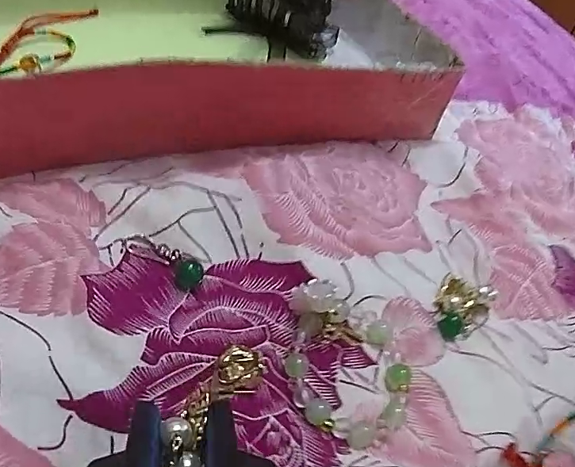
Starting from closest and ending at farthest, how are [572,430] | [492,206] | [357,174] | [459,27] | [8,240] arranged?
[8,240]
[572,430]
[357,174]
[492,206]
[459,27]

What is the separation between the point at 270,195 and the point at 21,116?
9.7 cm

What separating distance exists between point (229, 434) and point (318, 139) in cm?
16.0

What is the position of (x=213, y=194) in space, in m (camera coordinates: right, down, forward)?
(-0.027, -0.015, 0.181)

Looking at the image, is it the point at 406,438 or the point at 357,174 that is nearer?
the point at 406,438

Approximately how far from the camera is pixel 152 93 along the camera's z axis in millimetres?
162

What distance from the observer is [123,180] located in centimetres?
17.2

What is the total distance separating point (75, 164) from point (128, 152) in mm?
21

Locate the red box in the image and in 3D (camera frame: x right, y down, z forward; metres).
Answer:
(180, 120), at (-0.039, -0.044, 0.178)

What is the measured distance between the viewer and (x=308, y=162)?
0.214m

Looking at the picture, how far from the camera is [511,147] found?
0.314m

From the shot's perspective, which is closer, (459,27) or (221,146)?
(221,146)

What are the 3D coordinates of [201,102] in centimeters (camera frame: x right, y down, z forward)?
(-3.0, -4.9, 17.7)

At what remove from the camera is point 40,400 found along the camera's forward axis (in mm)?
108

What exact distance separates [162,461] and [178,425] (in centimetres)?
1.1

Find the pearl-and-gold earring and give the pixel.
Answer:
[188,457]

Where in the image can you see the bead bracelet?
(354, 373)

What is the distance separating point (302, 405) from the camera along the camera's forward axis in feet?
0.447

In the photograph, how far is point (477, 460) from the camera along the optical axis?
13.8 cm

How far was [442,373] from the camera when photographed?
6.31 inches
